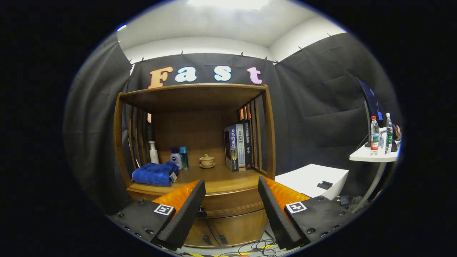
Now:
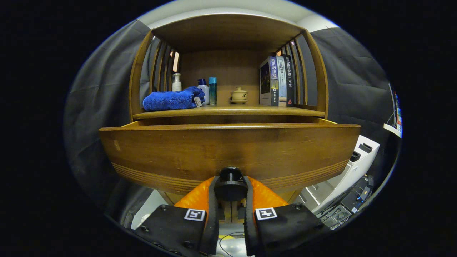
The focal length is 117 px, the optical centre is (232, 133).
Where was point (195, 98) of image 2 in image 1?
[171, 175]
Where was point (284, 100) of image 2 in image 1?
[243, 166]
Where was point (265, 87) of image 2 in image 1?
[228, 154]
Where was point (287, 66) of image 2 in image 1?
[246, 133]
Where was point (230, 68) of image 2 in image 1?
[197, 131]
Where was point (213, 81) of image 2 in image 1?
[184, 151]
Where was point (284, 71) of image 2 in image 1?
[242, 139]
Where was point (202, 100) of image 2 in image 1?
[176, 172]
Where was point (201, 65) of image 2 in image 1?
[172, 129]
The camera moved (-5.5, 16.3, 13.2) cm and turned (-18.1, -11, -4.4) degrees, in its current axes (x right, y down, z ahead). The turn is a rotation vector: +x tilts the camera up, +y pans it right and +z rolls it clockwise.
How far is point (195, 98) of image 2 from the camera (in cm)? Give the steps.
Match in image 1: (171, 175)
Lens distortion: too large to triangulate
Depth ~ 34.0 cm
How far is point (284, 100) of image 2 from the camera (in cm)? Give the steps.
Match in image 1: (243, 166)
Lens distortion: too large to triangulate
Depth ~ 41.8 cm
